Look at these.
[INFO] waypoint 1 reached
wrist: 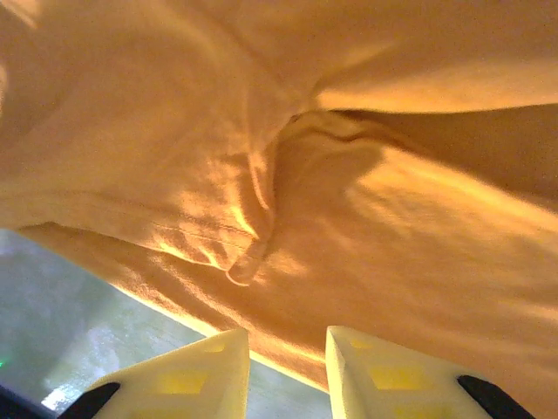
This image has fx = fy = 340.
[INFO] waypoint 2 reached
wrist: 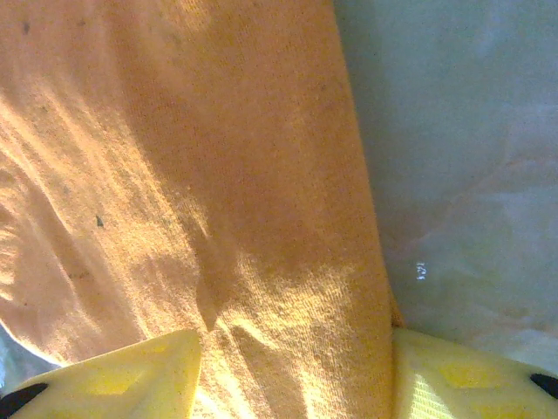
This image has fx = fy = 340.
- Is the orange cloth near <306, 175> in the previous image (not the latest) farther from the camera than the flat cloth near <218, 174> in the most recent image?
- yes
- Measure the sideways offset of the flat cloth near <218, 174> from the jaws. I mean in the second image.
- left 1.7 centimetres
